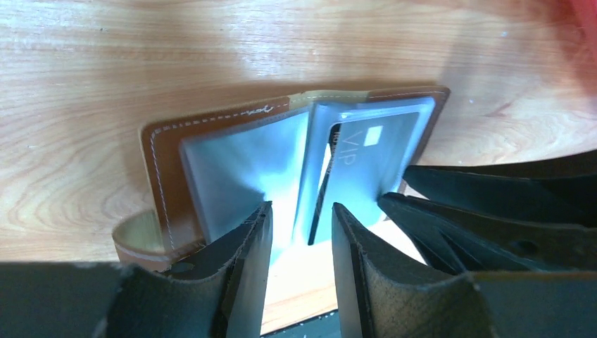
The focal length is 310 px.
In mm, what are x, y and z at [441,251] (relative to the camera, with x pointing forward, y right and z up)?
(163, 74, -43)

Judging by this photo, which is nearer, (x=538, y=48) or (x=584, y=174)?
(x=584, y=174)

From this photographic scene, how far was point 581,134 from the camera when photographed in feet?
0.963

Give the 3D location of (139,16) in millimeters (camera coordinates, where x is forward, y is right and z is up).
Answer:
(96, -53, 50)

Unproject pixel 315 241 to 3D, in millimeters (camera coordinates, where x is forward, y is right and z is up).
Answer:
(183, 7, -42)

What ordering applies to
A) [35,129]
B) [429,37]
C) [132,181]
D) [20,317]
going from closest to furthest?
[20,317] < [35,129] < [132,181] < [429,37]

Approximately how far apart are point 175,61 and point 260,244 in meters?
0.072

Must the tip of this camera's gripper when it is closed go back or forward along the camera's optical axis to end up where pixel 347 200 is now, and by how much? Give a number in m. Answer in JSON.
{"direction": "forward", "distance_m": 0.022}

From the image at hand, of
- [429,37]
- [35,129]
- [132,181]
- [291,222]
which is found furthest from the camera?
[291,222]

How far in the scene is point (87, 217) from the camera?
0.129 metres

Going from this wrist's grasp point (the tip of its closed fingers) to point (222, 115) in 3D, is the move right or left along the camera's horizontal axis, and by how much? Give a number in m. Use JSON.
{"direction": "left", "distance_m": 0.033}

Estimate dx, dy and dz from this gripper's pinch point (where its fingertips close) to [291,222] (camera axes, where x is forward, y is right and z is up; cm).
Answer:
(3.1, -0.6, -1.2)

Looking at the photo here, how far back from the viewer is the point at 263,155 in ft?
0.471

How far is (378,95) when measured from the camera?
157mm

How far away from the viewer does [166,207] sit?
0.137 metres

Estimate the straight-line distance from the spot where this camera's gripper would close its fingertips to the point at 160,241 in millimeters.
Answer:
72

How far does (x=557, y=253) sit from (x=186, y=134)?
0.485 feet

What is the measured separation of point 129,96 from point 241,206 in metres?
0.070

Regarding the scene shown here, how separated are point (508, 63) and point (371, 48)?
0.107m

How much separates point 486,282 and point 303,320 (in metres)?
0.271

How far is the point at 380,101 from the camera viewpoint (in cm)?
15.2

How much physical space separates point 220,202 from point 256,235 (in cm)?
5.2

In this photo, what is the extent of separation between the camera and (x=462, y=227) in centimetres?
14.0

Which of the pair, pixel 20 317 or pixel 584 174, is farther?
pixel 584 174

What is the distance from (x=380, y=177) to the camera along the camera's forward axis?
17.5cm

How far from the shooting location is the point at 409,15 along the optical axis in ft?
0.449

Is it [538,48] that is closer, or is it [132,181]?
[132,181]
